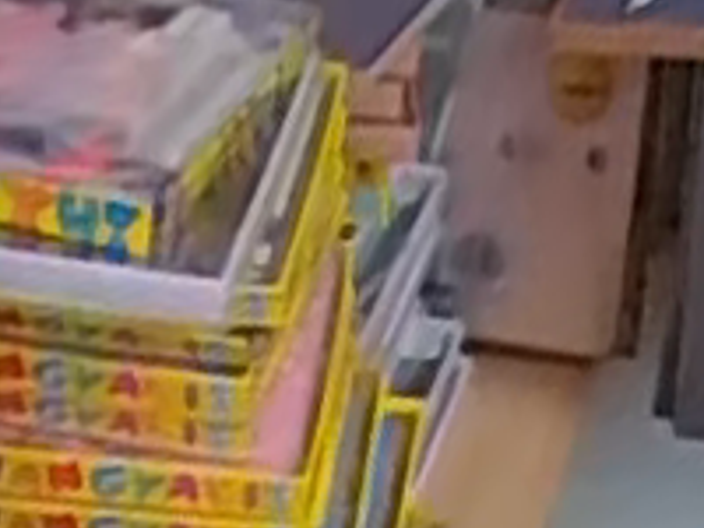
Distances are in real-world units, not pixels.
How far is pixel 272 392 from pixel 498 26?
0.38 m

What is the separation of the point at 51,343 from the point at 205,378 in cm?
6.2

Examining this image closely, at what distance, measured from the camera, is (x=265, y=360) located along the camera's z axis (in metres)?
0.85

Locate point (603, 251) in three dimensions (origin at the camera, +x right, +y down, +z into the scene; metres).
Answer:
(0.140, -0.007, 1.257)

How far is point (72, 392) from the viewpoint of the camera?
86.3cm

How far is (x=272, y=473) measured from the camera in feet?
2.82

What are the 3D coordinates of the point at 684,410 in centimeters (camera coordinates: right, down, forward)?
(17.6, 7.8, 119.4)

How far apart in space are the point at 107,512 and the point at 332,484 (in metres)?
0.10

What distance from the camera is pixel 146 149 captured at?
0.85 meters

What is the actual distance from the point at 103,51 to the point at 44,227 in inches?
5.11

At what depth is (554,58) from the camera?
1.17 meters

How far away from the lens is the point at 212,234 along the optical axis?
2.808 feet

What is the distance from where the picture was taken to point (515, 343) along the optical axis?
50.43 inches

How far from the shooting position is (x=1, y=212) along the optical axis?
82.8 cm

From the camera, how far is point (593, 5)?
113.8cm

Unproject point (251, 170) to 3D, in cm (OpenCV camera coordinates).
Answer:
(-3.8, -3.6, 87.5)
